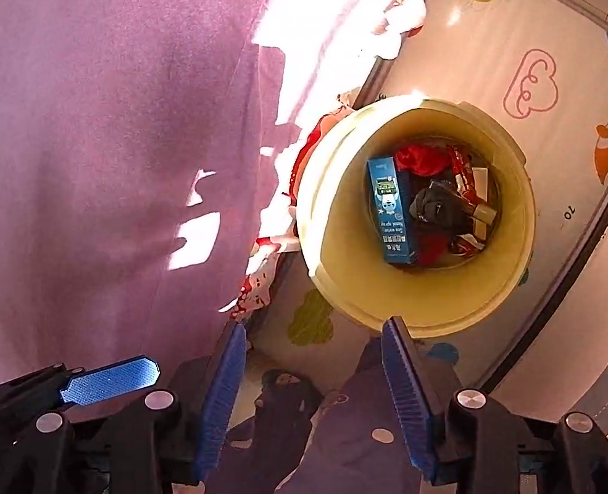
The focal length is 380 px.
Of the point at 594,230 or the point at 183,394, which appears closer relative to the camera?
the point at 183,394

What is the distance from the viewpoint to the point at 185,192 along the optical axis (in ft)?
1.054

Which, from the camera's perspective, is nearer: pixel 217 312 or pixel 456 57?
pixel 217 312

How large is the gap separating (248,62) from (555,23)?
0.625 meters

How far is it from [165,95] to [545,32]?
0.671 metres

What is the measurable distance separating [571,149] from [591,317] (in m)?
0.315

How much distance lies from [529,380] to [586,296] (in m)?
0.163

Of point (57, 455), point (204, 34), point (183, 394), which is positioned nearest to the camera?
point (57, 455)

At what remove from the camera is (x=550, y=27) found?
507 mm

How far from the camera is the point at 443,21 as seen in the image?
590 mm

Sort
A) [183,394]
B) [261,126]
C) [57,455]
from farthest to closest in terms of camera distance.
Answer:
1. [261,126]
2. [183,394]
3. [57,455]

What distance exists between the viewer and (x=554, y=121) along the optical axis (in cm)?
54.7

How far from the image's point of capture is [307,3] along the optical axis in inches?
10.72

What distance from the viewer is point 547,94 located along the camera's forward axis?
54.3cm

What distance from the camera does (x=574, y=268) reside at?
22.32 inches

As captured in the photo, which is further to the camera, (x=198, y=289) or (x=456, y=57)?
(x=456, y=57)

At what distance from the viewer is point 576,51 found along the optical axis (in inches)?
19.57

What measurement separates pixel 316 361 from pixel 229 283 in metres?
0.435

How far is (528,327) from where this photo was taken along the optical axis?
2.071 feet

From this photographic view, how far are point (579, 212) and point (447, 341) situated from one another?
36.1 centimetres

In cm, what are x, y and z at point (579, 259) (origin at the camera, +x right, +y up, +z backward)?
(50.5, -2.7, -56.3)

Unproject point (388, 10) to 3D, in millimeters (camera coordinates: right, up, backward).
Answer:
(112, 315, -427)

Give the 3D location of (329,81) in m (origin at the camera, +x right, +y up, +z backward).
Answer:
(0.027, 0.181, -0.386)
